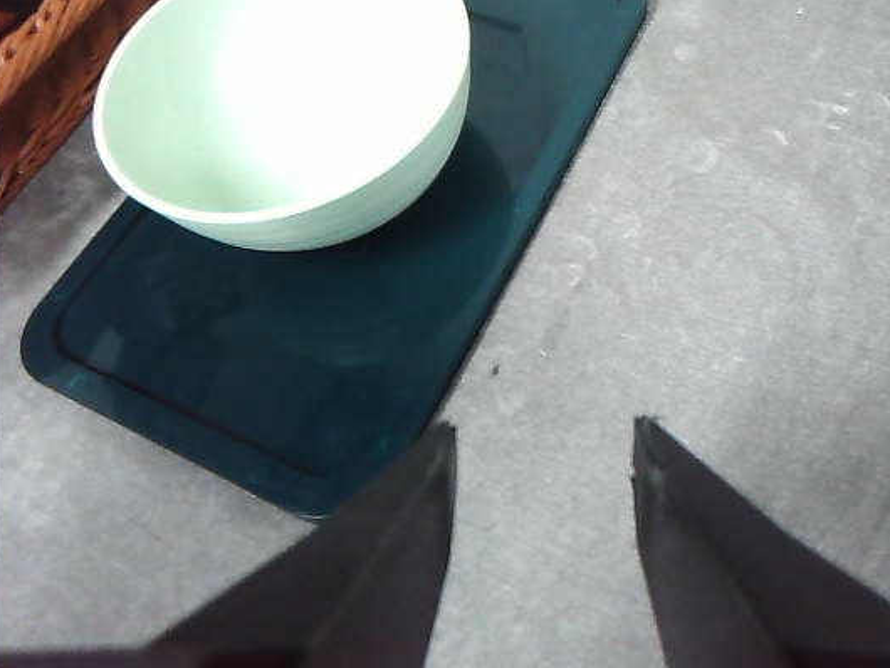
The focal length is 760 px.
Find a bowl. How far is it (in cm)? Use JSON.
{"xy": [282, 104], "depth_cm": 31.4}
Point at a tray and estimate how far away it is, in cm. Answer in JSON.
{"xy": [289, 373], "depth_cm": 27.2}
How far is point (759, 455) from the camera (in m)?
0.242
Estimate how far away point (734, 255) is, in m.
0.277
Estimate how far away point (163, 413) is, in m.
0.268
